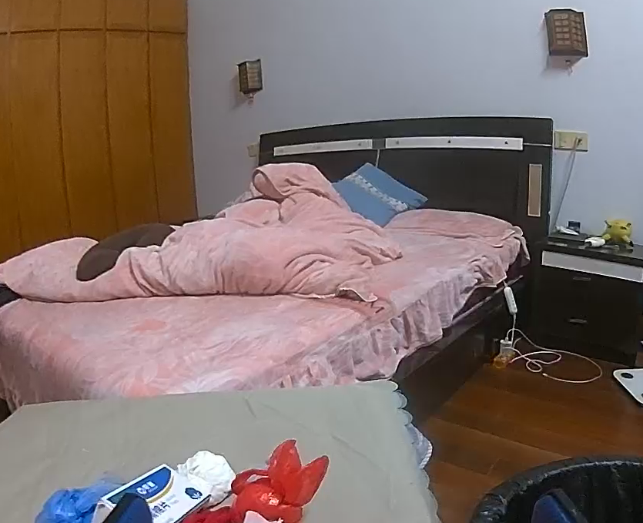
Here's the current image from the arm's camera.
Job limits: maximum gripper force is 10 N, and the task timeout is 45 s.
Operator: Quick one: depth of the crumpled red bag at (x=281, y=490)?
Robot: 0.34 metres
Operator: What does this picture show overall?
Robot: It shows a bedroom with an unmade bed in pink bedding, a dark nightstand, a wooden wardrobe, and a cloth-covered surface in front with a box and some crumpled bags on it.
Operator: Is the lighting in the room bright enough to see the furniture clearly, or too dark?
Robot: Bright
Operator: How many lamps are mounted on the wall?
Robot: Two lamps
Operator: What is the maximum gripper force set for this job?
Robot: 10 N
